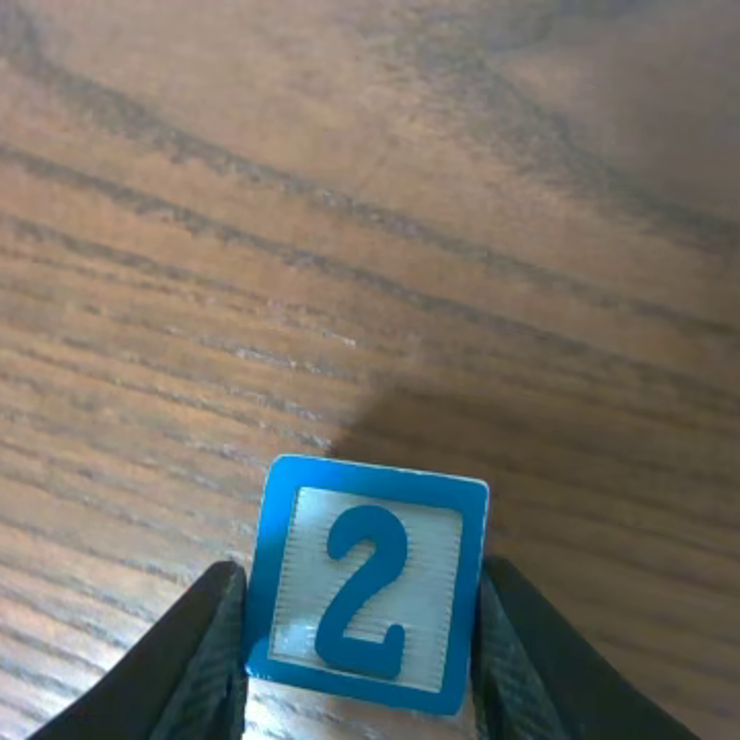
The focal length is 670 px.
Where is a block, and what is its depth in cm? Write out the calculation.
Pixel: (362, 588)
Endpoints: (349, 696), (379, 468)
Apparent size = √((379 - 349)² + (696 - 468)²) = 230 px
True size ≈ 2.8 cm
Depth = focal length × true size / apparent size = 670 × 2.8 / 230 = 8.2 cm
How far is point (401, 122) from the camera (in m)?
0.13
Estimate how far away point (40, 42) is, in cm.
14.8
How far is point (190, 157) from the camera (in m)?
0.14
